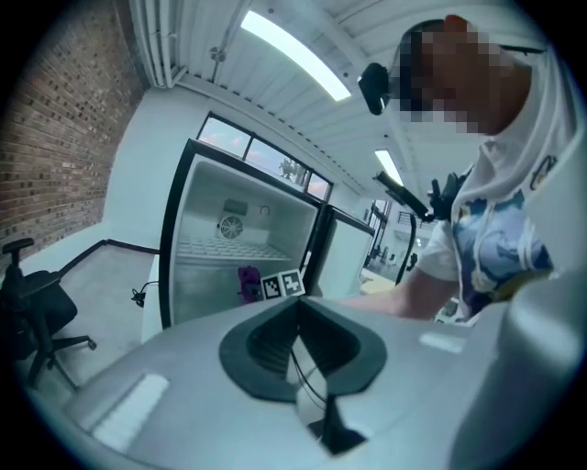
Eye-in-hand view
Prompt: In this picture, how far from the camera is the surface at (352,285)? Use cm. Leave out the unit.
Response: 61.5

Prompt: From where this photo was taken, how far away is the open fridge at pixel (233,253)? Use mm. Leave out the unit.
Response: 340

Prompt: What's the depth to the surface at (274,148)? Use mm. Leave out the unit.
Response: 2542

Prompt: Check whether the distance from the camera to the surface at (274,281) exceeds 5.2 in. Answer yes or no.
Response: Yes

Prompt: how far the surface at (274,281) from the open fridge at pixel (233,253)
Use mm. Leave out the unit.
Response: 130

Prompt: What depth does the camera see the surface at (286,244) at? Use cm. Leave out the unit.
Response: 49.0

